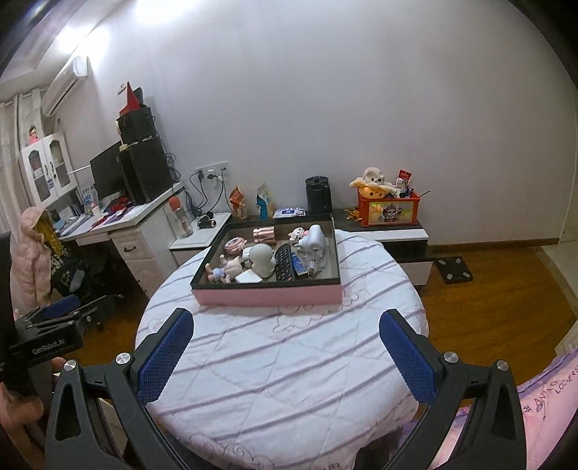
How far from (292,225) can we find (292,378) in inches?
14.91

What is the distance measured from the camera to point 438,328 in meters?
0.951

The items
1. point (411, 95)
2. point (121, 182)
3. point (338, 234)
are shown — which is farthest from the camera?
point (121, 182)

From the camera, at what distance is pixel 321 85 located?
97.3cm

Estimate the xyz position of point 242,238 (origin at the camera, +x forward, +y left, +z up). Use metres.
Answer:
(0.598, 0.113, 0.026)

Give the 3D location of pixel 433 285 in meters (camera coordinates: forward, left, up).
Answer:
(1.198, -0.964, -0.241)

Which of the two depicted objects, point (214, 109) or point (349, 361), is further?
point (214, 109)

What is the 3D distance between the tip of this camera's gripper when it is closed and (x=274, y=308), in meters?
0.281

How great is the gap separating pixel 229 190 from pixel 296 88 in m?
0.781

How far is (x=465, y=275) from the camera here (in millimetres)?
1174

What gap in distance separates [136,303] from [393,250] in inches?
76.05

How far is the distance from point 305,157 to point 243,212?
1.695 feet

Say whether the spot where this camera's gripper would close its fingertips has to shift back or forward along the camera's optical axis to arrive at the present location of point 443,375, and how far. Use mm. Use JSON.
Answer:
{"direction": "back", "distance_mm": 73}

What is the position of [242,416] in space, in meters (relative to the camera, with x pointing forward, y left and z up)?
(0.235, 0.058, -0.228)

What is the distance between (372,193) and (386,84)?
663mm

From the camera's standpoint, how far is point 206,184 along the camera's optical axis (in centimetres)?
139.5

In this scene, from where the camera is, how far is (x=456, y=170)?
1.071 meters

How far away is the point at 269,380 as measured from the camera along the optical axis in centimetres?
28.1

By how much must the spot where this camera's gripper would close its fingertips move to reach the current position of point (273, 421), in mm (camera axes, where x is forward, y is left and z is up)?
(97, 16, -189)

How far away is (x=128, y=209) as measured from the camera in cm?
114.8

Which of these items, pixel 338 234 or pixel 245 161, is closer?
pixel 338 234

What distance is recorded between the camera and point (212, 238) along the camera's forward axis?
125.0cm

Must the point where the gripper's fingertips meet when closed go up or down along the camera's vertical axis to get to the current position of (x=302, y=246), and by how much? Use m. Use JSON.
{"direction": "up", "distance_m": 0.039}

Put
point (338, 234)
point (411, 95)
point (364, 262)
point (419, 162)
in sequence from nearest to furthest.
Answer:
point (364, 262)
point (338, 234)
point (411, 95)
point (419, 162)

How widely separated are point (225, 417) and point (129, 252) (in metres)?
1.244

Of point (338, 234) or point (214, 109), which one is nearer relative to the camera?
point (338, 234)

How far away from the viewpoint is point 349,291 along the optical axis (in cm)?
39.8
